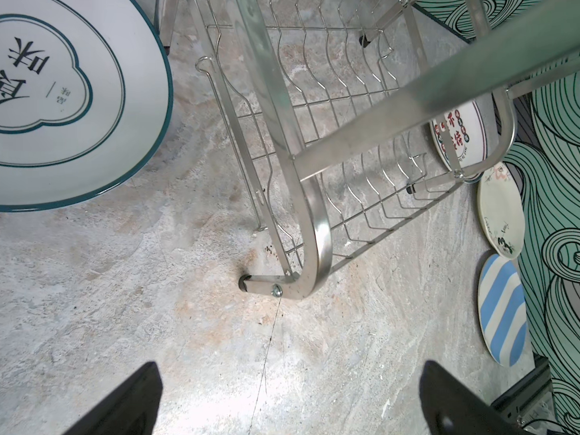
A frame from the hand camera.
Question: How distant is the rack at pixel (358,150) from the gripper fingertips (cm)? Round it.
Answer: 8 centimetres

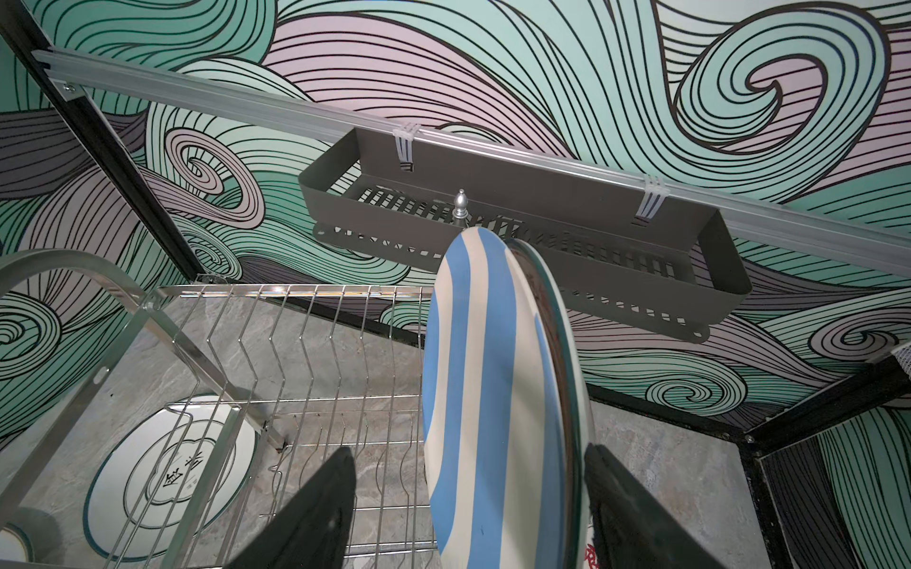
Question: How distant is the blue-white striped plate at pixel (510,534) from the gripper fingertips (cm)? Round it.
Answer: 7 centimetres

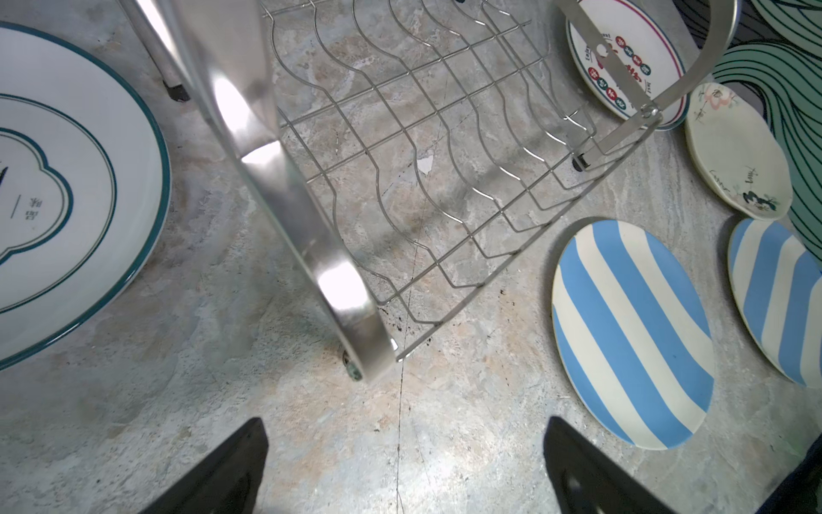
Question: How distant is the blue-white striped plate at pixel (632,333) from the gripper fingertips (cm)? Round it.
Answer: 30 centimetres

